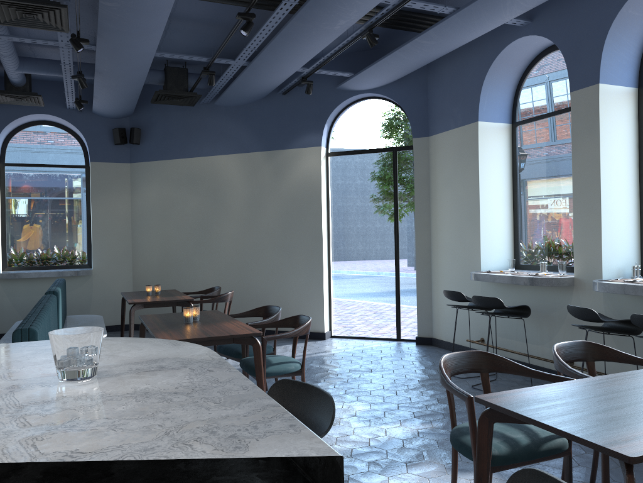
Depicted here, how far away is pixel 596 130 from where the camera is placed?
4819mm

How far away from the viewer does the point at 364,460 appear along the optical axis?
349cm

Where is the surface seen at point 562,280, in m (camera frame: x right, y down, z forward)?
(2.18, 0.36, 5.05)

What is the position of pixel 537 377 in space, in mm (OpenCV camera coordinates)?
(1063, 668, 2738)

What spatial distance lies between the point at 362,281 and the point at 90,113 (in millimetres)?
5009

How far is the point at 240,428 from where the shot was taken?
856mm

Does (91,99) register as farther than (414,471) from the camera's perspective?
Yes

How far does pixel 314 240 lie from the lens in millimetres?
7765

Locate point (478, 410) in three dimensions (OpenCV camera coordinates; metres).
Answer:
(1.25, 1.35, 4.43)

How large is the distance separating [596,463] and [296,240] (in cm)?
529

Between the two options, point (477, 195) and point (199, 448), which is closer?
point (199, 448)

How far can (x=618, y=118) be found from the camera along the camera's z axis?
488 cm

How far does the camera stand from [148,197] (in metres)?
8.82

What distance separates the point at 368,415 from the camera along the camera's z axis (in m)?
4.38

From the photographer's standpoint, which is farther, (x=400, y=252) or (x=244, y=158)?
(x=244, y=158)

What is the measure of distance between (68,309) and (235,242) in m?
2.85

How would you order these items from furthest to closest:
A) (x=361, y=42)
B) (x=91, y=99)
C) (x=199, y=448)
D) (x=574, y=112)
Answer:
(x=91, y=99) > (x=361, y=42) > (x=574, y=112) > (x=199, y=448)

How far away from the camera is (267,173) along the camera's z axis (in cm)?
804

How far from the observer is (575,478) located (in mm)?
3174

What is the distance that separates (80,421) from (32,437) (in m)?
0.08

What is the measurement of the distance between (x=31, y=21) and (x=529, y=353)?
5.64 metres

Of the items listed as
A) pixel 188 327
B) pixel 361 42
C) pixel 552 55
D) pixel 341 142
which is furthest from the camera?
pixel 341 142

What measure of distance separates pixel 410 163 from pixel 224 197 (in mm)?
2795
